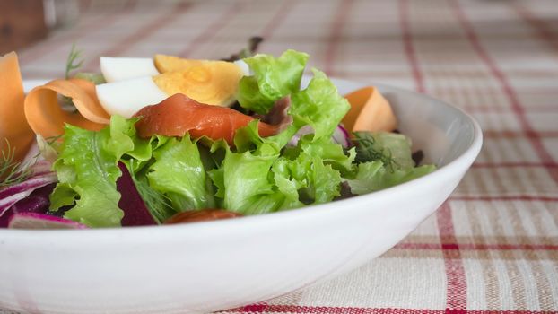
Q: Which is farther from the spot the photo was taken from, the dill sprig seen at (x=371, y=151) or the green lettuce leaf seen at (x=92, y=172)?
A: the dill sprig
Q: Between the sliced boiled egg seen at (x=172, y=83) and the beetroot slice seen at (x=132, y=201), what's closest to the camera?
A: the beetroot slice
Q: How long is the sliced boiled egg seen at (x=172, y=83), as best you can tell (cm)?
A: approximately 5.5 cm
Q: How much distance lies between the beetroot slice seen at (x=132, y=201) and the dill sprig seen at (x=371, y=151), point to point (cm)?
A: approximately 10.6 cm
